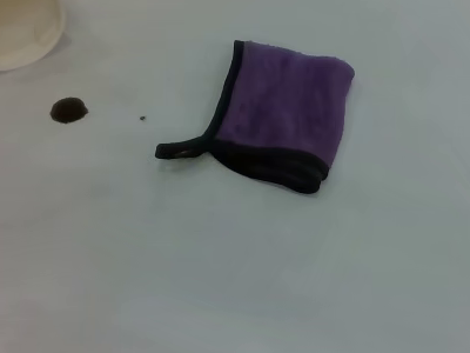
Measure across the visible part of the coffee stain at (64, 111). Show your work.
Real size ≈ 2.9 cm
Edges: (51, 118), (84, 102)
Size in pixels = √((84 − 51)² + (118 − 102)²) = 37 px
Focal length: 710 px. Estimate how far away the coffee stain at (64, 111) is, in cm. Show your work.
Depth = focal length × real size ÷ size in pixels = 710 × 2.9 ÷ 37 = 55.6 cm
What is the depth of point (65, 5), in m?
0.639
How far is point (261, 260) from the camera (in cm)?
51.7
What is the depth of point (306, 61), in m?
0.604
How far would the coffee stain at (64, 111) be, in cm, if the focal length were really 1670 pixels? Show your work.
Depth = focal length × real size ÷ size in pixels = 1670 × 2.9 ÷ 37 = 130.9 cm
